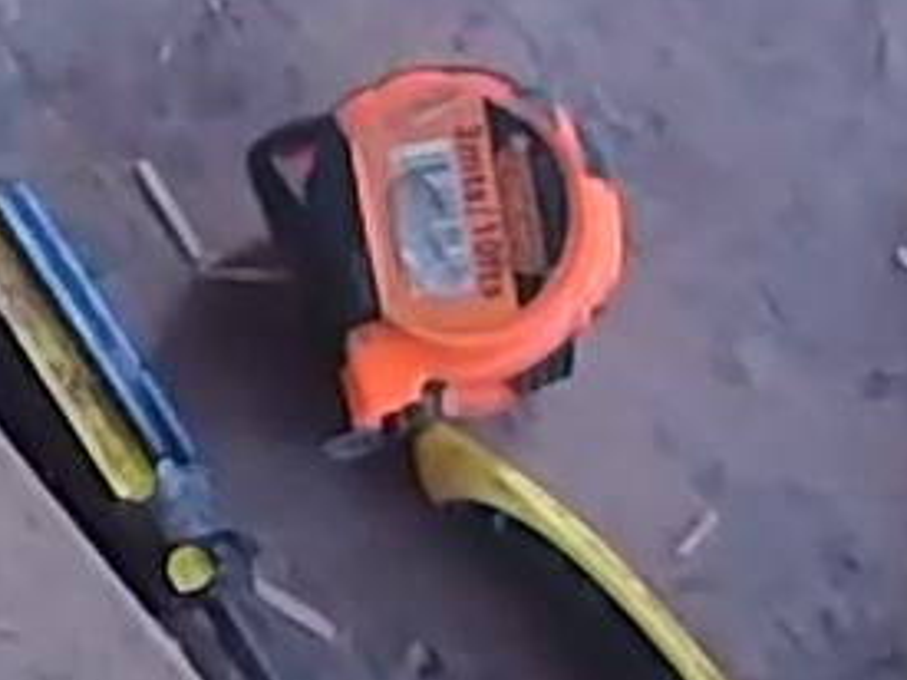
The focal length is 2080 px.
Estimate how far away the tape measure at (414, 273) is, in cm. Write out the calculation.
Edges: (380, 76), (508, 409)
Real span ≈ 6.5 cm
Apparent span = √((508 − 380)² + (409 − 76)²) = 357 px
Distance = focal length × real span / apparent span = 2080 × 6.5 / 357 = 37.9 cm
